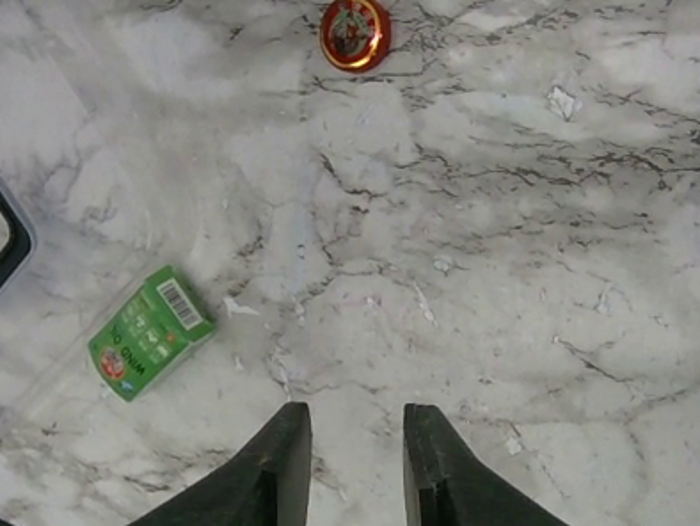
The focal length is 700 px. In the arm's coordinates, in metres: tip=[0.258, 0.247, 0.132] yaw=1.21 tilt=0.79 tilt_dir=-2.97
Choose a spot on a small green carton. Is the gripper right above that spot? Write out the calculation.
Small green carton: pixel (162, 324)
Where the gripper would land: (511, 313)
Error right in the picture ≈ -0.143 m
Error up in the picture ≈ -0.014 m
Picture right, in the arm's axes = (cos(yaw), sin(yaw)) = (cos(1.21), sin(1.21)) = (0.353, 0.936)
Picture up, in the arm's axes = (-sin(yaw), cos(yaw)) = (-0.936, 0.353)
Move = error right × picture right + error up × picture up = -0.143 × (0.353, 0.936) + (-0.014) × (-0.936, 0.353) = (-0.037, -0.139) m
Target = tip + move = (0.258, 0.247) + (-0.037, -0.139) = (0.221, 0.108) m
Distance to move = √((-0.037)² + (-0.139)²) = 0.144 m
Lined up (within 0.02 m)? 0.144 ≥ 0.02, so no
